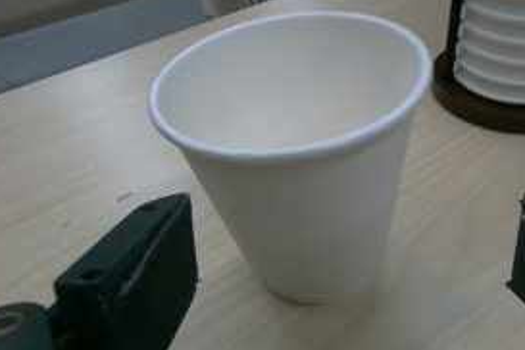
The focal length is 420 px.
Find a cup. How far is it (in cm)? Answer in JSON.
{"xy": [285, 99], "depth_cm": 17.7}
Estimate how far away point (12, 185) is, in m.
0.25
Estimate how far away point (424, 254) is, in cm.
18.6
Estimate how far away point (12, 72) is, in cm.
179.6
